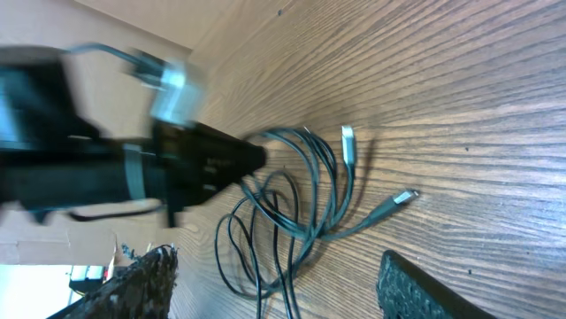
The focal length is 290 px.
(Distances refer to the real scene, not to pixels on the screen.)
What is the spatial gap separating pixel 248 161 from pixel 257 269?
0.516ft

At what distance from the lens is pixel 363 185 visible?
0.245 meters

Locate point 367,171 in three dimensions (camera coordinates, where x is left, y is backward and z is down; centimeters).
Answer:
(-7.4, -24.4, 1.1)

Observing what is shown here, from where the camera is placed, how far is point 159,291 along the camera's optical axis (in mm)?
80

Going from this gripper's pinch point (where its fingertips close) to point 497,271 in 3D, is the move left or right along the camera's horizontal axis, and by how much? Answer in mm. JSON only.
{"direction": "right", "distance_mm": 118}

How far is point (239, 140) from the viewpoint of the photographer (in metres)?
0.284

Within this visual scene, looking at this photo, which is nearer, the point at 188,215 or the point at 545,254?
the point at 545,254

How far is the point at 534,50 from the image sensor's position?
159mm

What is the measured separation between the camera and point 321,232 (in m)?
0.271

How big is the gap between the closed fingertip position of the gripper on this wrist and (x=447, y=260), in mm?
136

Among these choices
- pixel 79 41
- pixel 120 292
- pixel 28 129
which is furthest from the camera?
pixel 79 41

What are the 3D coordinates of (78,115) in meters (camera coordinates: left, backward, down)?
(0.151, -0.213, -0.032)

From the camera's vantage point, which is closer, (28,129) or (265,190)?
(28,129)

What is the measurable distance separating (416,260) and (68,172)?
265 mm

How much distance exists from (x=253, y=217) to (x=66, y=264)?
78.1 centimetres

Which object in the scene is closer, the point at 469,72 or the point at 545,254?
the point at 545,254

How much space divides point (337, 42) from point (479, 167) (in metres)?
0.201

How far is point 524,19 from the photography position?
0.166m

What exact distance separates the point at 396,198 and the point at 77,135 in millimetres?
244

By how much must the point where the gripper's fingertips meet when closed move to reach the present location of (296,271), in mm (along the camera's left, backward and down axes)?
(-17, -203, 83)

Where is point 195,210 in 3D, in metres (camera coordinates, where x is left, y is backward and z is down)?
(0.185, -0.627, 0.114)

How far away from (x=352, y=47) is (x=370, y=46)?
0.026m

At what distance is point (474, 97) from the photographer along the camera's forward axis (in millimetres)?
181

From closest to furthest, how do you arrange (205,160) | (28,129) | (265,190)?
(28,129) → (205,160) → (265,190)

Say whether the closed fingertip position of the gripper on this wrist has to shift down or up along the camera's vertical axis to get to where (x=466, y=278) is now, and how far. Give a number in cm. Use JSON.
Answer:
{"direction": "down", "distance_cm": 3.6}

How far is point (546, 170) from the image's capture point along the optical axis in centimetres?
14.5

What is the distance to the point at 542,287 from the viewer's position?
0.139 meters
